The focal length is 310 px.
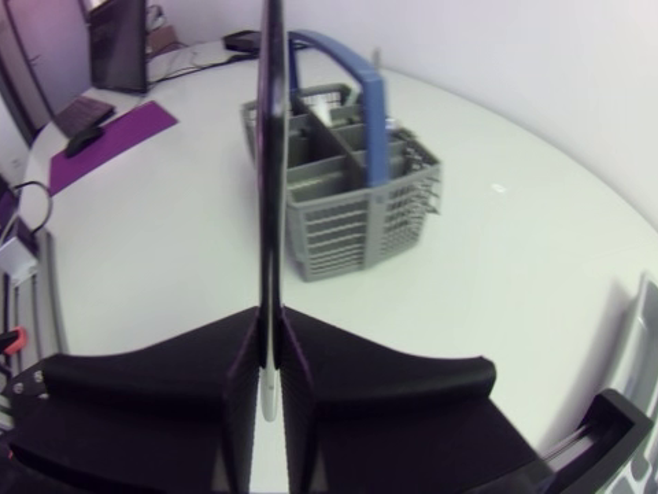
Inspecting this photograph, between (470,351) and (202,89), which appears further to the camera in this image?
(202,89)

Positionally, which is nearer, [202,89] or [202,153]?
[202,153]

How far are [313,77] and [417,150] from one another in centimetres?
55.2

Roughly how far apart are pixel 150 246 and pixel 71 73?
4.328m

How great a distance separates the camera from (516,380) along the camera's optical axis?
0.251 meters

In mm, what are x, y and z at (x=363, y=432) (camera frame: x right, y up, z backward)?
(7, -31, -46)

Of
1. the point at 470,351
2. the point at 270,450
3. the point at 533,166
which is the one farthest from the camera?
the point at 533,166

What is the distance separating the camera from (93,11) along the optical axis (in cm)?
72.9

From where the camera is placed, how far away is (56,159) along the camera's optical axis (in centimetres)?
56.1

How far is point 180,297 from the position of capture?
320 millimetres

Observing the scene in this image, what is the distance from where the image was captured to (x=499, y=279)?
12.88 inches

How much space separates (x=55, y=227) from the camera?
0.400 meters

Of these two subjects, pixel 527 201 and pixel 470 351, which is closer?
pixel 470 351

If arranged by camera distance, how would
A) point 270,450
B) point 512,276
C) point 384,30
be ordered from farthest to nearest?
1. point 384,30
2. point 512,276
3. point 270,450

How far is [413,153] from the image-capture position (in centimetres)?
30.1

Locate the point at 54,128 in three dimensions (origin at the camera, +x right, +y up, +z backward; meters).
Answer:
(-0.970, 0.428, -0.732)

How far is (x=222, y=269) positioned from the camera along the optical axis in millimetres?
345

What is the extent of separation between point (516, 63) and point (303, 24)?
27.86 inches

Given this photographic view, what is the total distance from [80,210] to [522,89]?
3.005ft

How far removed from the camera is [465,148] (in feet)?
1.615

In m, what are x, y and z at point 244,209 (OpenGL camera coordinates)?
(-0.113, 0.051, -0.408)

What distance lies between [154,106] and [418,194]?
2.487 ft

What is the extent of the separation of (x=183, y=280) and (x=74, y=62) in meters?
4.412
